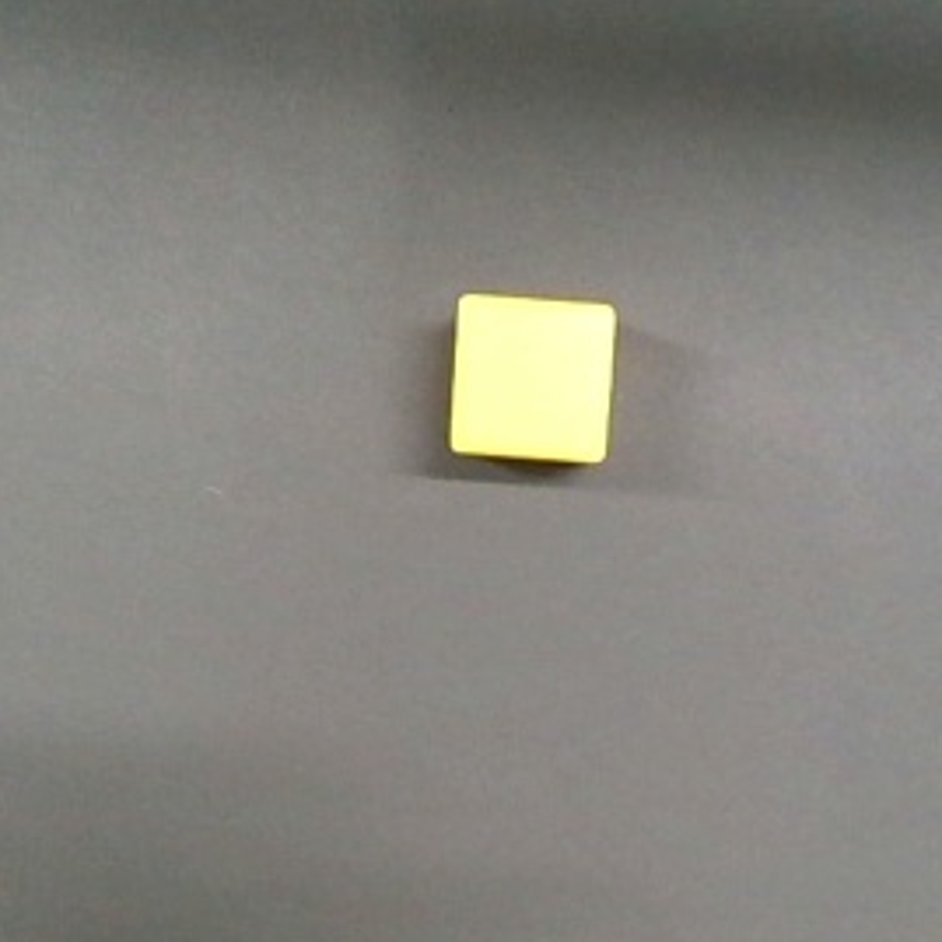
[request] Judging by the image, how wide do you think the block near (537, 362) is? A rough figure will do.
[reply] That'd be about 5 cm.
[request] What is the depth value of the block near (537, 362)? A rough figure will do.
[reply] I'd estimate 43 cm.
